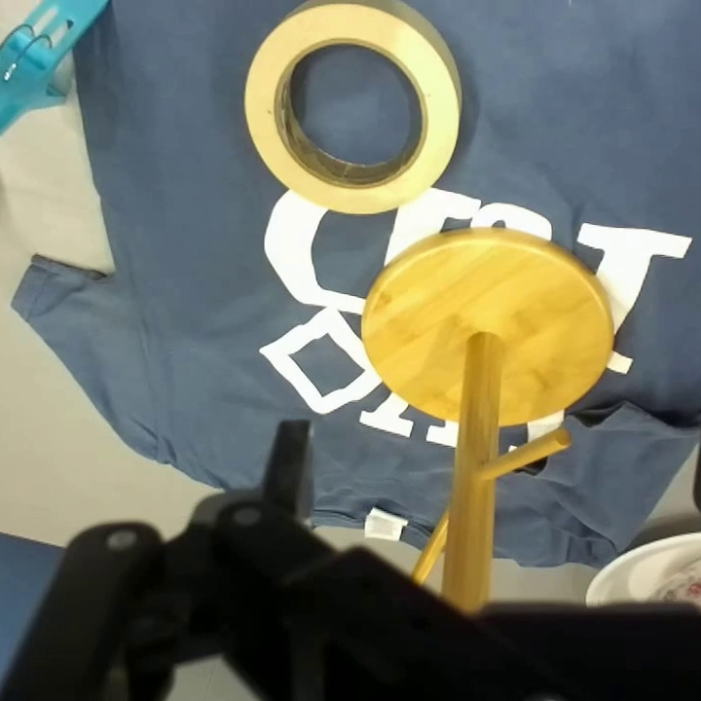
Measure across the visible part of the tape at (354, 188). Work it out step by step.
Real size ≈ 11.3 cm
Edges: (245, 107), (460, 107)
Size in pixels = 460 - 245 = 215 px
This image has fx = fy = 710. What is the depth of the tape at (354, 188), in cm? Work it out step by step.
Distance from the camera = focal length × real size / size in pixels = 710 × 11.3 / 215 = 37.3 cm
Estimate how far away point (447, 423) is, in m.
0.537
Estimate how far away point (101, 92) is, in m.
0.412
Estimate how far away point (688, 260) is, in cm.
41.2
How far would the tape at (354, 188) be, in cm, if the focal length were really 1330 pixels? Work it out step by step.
Distance from the camera = focal length × real size / size in pixels = 1330 × 11.3 / 215 = 69.9 cm
